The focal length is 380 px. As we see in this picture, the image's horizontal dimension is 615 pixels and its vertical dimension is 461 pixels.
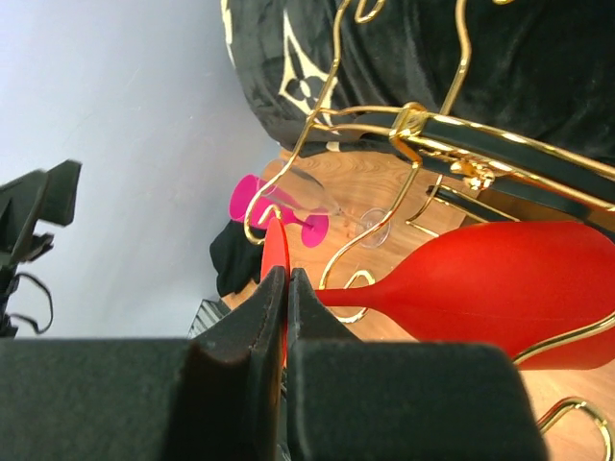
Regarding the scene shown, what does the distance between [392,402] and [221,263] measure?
2.822 feet

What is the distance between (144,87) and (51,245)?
0.492 meters

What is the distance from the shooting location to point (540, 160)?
17.2cm

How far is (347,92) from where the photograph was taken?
0.453 meters

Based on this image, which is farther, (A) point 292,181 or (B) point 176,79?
(B) point 176,79

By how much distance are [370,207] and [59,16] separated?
0.657 m

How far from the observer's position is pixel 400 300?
18.1 centimetres

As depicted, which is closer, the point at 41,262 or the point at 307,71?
the point at 307,71

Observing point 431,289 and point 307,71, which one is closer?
point 431,289

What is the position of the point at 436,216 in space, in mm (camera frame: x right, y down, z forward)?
(185, -16, 523)

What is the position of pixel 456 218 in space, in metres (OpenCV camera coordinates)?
(0.204, -0.013, 0.498)

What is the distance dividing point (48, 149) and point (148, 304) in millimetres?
400

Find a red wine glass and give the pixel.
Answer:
(499, 287)

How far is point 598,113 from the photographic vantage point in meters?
0.343

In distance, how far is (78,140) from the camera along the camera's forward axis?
733 mm

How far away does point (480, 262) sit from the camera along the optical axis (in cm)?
17.8

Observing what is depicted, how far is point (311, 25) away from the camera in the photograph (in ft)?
1.401

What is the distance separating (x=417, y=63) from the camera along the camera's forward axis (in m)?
0.357
